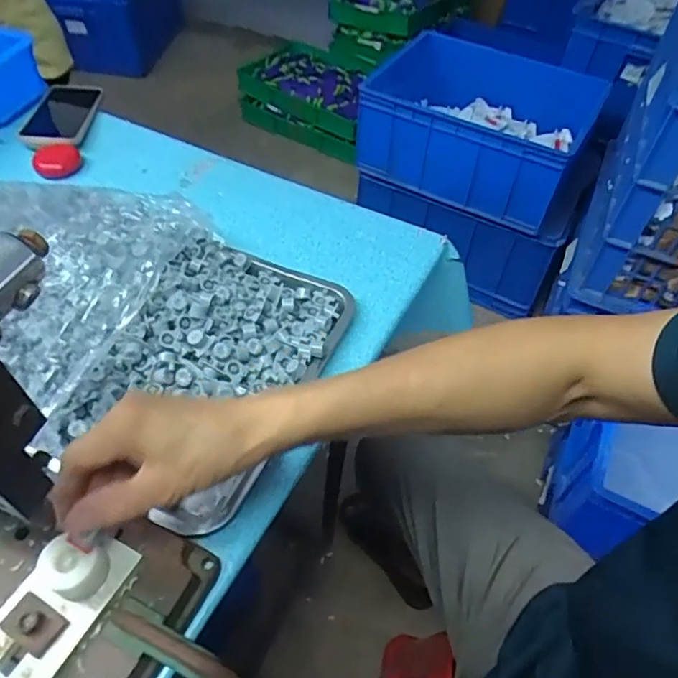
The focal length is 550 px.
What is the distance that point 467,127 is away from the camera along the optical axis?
123.4 centimetres

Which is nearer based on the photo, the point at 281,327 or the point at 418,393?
the point at 418,393

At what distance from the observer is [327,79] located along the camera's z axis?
71.77 inches

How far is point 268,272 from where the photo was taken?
1.915 ft

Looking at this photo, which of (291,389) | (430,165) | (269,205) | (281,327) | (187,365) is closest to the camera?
(291,389)

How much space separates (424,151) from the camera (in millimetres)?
1358

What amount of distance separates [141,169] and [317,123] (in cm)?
124.8

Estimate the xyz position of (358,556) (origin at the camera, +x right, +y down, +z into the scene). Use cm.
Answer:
(3.9, 44.5, 113.4)

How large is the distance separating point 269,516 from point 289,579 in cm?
71.8

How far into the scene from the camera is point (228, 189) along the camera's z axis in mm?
682

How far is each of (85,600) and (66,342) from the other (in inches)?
8.54

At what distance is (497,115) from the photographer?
1.55 m

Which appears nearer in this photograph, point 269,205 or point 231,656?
point 269,205

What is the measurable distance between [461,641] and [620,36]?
1941 millimetres

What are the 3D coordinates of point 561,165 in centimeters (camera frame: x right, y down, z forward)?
(50.4, -39.4, 125.7)

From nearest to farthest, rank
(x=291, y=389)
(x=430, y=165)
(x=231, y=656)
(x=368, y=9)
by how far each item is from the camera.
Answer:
(x=291, y=389), (x=231, y=656), (x=430, y=165), (x=368, y=9)

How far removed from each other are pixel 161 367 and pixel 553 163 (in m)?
1.10

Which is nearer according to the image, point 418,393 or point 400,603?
point 418,393

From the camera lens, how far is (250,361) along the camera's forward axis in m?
0.50

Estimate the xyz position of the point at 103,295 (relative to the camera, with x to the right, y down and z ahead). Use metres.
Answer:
(-0.216, -0.040, 0.508)

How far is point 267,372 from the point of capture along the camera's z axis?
1.653 feet

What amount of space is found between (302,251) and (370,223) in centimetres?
9.2

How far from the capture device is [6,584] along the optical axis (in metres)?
0.38
